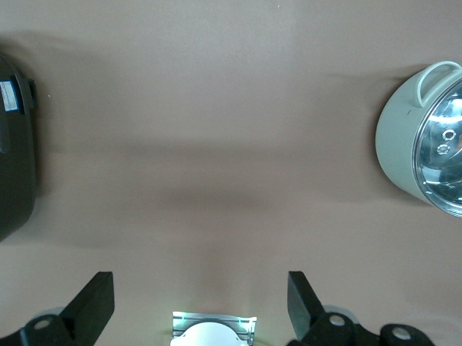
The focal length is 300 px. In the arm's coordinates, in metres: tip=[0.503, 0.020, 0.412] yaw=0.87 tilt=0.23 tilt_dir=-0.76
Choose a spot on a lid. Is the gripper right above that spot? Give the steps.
Lid: at (437, 157)
Going straight down, the gripper lands at: (216, 130)
Error right in the image ~ 0.337 m
Error up in the image ~ -0.022 m
Image right, in the arm's axes = (cos(yaw), sin(yaw)) = (cos(0.87), sin(0.87)) = (0.645, 0.764)
Image up, in the arm's axes = (-sin(yaw), cos(yaw)) = (-0.764, 0.645)
Move = error right * image right + error up * image up = 0.337 * (0.645, 0.764) + (-0.022) * (-0.764, 0.645) = (0.234, 0.243) m
Target = tip + move = (0.503, 0.020) + (0.234, 0.243) = (0.737, 0.263) m
Length of the move = sqrt(0.234**2 + 0.243**2) = 0.337 m
Lined up (within 0.02 m)? 0.337 >= 0.02, so no
